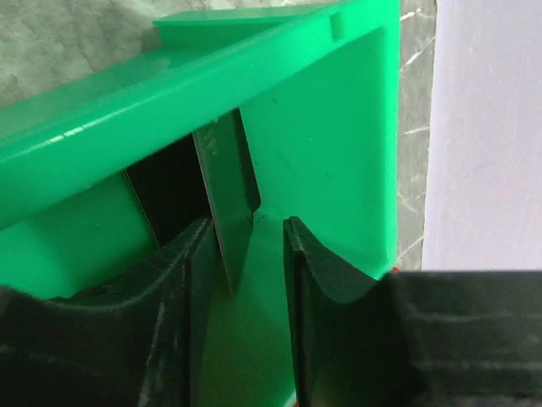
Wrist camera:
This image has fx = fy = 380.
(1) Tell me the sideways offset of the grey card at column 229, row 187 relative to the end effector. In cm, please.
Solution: left 1.4 cm
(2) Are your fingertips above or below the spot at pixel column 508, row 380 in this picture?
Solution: above
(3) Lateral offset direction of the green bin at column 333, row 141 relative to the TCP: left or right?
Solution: right
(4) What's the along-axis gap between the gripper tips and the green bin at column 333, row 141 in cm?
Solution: 2.1 cm
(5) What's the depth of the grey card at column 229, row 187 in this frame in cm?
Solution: 18.0 cm
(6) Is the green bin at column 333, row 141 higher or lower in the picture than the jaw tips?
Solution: higher
